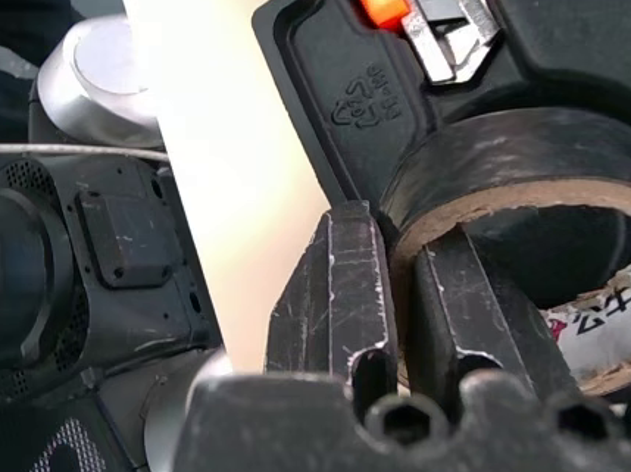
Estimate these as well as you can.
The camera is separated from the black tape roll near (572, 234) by 10 cm.
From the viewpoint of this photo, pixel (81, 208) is 27 cm away.
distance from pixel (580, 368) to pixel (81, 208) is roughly 23 cm
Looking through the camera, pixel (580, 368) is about 10 cm away.
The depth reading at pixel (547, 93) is 10 cm.
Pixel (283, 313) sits 7 cm from the camera.
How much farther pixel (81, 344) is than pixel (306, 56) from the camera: 13 cm.
